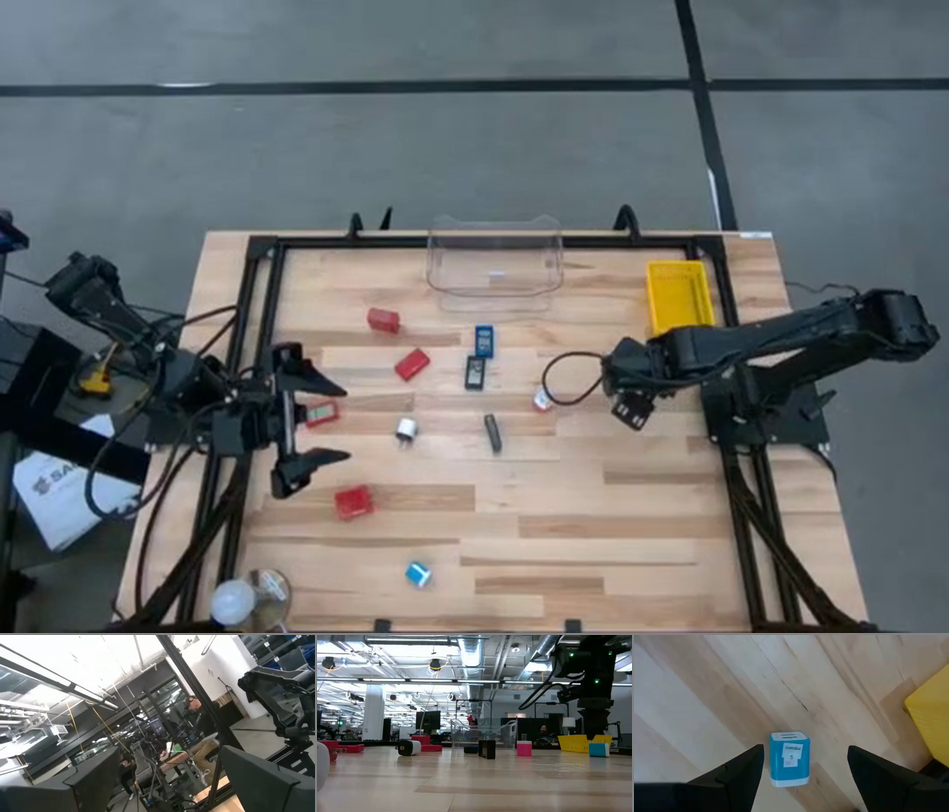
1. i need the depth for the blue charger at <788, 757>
approx. 12.4 cm
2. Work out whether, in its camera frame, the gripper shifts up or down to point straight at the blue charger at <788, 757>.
down
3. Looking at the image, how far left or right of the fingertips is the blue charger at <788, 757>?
left 1.3 cm
